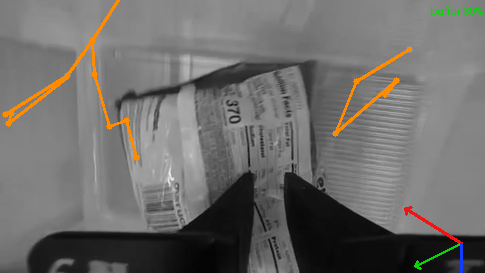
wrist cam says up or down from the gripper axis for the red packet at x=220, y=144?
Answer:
up
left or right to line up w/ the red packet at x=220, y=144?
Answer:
left
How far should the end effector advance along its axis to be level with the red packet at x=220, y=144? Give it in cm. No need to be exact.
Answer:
1
